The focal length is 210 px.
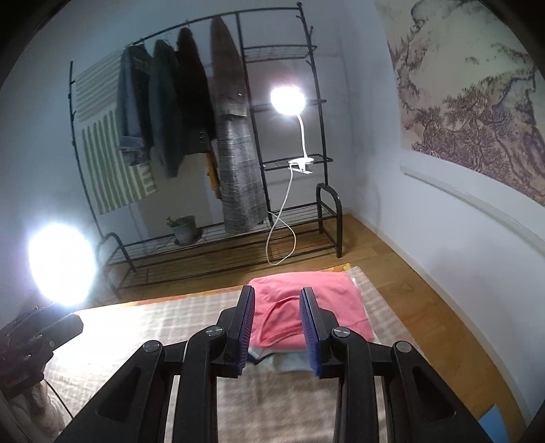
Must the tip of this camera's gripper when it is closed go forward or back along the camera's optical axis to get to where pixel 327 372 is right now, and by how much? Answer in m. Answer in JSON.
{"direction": "back", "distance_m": 0.063}

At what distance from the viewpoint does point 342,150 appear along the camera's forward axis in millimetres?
1426

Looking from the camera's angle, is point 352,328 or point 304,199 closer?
point 352,328

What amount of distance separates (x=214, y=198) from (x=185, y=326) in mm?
1137

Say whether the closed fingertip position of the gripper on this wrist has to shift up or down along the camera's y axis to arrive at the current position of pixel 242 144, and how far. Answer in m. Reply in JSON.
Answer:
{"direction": "up", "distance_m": 0.403}

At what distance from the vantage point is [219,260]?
1.345 meters

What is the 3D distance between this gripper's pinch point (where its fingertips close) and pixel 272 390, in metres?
0.321

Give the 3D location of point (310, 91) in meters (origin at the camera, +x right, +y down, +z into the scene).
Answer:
(0.262, -0.992, 1.208)

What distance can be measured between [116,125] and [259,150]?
2.638ft

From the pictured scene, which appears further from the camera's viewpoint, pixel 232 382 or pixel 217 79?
pixel 217 79

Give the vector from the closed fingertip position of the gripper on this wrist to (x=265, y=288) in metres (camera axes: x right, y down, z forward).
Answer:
(-0.020, 0.087, 0.340)

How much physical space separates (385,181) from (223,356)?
132.2 centimetres

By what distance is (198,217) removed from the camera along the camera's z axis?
1512 mm

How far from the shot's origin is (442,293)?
718mm

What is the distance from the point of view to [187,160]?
1.317 metres

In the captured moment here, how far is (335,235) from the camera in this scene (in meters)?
1.398

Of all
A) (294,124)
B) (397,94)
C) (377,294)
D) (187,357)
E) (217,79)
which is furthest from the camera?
(294,124)

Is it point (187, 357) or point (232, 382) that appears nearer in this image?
point (187, 357)

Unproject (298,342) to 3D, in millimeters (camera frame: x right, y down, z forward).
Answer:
(47, 201, 349)

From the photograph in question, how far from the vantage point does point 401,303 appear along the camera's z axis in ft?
2.638

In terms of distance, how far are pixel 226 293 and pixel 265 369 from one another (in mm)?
274

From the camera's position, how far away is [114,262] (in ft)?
3.700

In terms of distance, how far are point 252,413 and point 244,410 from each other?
0.016m

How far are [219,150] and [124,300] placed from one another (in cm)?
110.7

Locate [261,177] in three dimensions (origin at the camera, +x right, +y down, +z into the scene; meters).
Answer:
(-0.059, -0.290, 1.059)

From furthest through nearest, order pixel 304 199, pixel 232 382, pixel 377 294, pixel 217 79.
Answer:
pixel 304 199, pixel 217 79, pixel 377 294, pixel 232 382

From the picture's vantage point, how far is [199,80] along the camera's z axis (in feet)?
2.076
